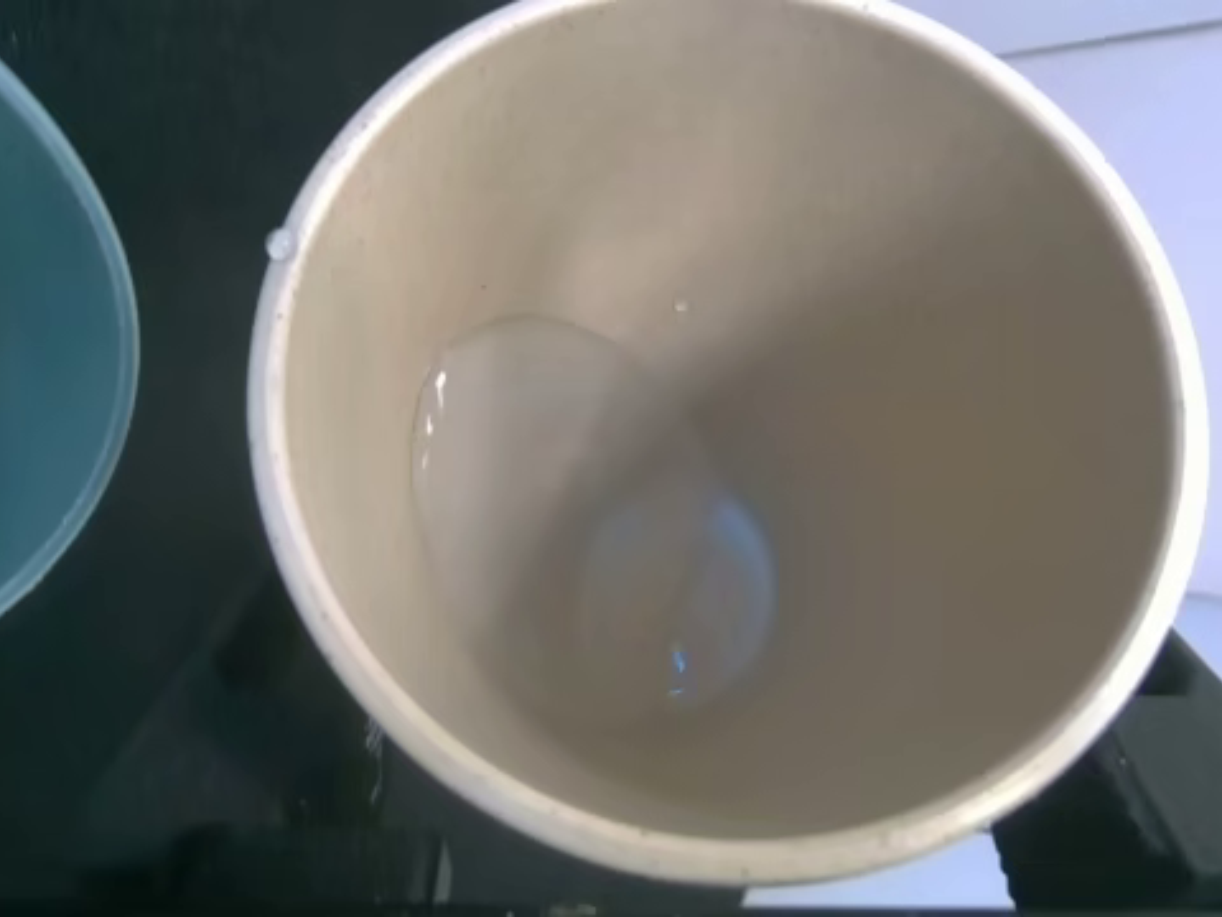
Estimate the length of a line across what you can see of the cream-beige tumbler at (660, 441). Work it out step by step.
Physical span ≈ 7.7 cm
Endpoints: (253, 441), (1205, 441)
Span in pixels = 1205 - 253 = 952 px
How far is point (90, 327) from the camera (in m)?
0.10
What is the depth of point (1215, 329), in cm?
42.4
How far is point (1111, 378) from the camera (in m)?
0.08
